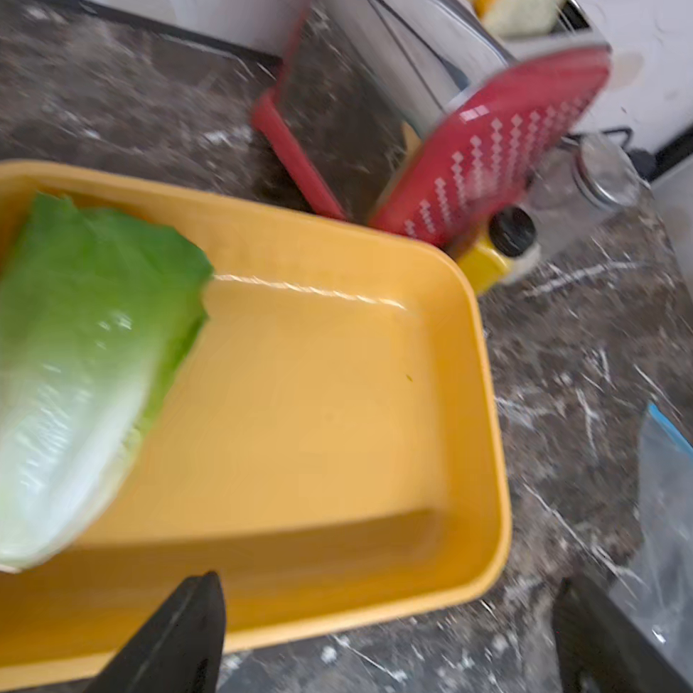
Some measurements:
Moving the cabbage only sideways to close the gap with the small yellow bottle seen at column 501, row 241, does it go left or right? Right.
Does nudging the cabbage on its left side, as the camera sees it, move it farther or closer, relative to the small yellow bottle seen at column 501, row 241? Closer.
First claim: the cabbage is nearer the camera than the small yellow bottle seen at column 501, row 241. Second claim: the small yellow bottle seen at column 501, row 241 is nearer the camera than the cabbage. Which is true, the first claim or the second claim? The first claim.
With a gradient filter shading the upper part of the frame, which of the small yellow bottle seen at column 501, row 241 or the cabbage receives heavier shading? The small yellow bottle.
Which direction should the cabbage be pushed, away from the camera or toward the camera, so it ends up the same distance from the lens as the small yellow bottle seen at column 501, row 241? Away from the camera.
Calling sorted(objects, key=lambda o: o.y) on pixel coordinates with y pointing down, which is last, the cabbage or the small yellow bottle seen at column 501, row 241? The cabbage.
